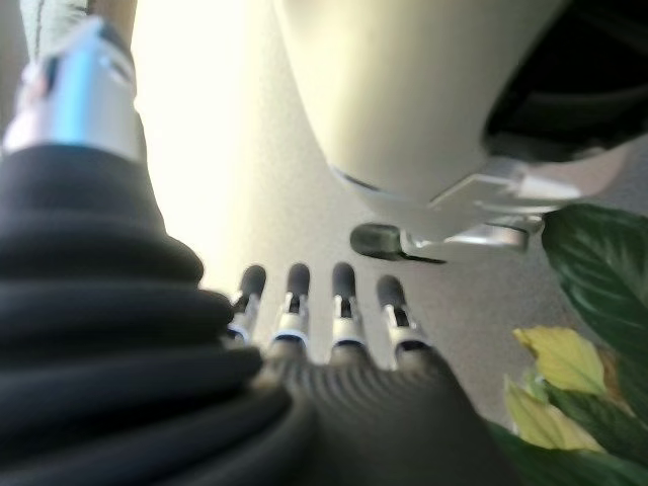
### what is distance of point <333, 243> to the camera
62 cm

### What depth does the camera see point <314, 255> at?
63 cm

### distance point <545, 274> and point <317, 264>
41 cm

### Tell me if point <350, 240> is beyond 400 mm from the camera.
yes

